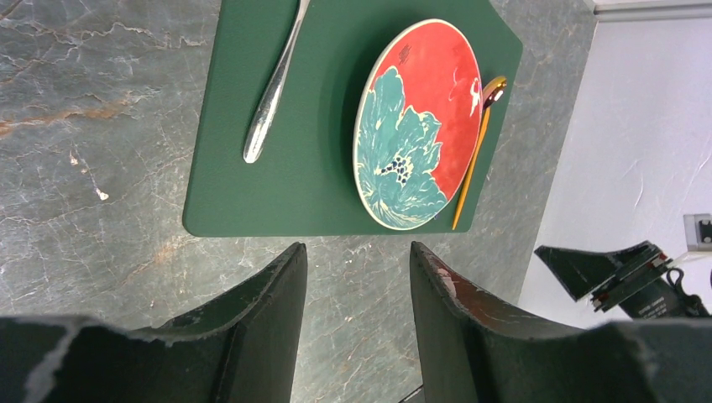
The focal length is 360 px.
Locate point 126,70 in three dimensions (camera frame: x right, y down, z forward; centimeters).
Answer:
(-13.5, -7.6, 20.6)

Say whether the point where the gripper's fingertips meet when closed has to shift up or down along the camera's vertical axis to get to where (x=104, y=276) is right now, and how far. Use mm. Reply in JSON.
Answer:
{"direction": "down", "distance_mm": 28}

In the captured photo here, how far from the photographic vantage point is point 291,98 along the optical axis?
0.942 feet

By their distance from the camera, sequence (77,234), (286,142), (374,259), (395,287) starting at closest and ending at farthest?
(77,234) → (286,142) → (374,259) → (395,287)

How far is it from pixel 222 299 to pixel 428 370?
6.1 cm

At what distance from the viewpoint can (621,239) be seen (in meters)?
0.781

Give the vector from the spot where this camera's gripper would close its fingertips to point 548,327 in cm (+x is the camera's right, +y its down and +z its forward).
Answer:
(3.6, 0.4, -8.4)

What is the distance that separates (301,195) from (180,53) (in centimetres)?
14.3

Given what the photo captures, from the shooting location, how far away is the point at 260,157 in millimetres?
283

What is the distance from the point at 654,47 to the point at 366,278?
2.495ft

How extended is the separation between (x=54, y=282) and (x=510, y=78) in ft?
1.879

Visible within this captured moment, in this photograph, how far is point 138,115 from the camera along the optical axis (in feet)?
0.711

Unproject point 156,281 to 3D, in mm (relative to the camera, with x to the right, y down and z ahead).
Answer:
(-145, 56, 254)

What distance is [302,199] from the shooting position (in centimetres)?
32.4

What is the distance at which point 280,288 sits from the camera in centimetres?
9.6

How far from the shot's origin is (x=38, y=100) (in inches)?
7.24

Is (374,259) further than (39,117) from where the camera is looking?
Yes

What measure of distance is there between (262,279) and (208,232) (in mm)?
188

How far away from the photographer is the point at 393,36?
13.62 inches

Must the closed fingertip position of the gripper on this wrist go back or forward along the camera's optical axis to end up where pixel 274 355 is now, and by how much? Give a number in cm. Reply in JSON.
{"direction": "back", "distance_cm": 5.9}

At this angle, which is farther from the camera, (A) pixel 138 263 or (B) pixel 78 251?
(A) pixel 138 263

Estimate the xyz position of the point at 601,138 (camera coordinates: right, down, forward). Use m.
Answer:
(0.526, -0.142, 0.790)

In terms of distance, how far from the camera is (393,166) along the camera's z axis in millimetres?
384

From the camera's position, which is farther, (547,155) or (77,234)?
(547,155)

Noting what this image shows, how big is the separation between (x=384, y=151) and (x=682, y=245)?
0.717m

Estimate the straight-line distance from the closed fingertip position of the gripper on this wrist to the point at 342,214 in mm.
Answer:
216

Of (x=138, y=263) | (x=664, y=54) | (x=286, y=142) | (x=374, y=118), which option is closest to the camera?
(x=138, y=263)
